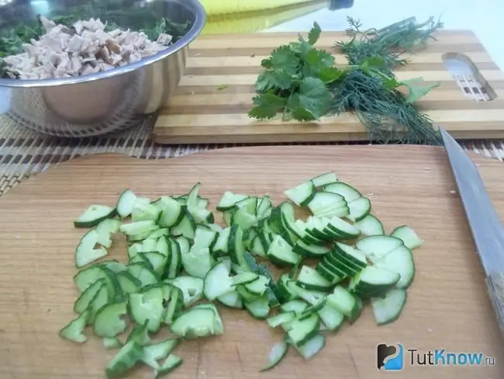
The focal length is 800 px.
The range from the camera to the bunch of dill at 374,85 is 68.7 centimeters.
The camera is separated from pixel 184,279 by 53.6 centimeters.
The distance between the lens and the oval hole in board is 74.3 centimeters.
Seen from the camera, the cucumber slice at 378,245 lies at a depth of 55.1 centimeters.
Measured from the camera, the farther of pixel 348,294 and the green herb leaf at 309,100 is the green herb leaf at 309,100.
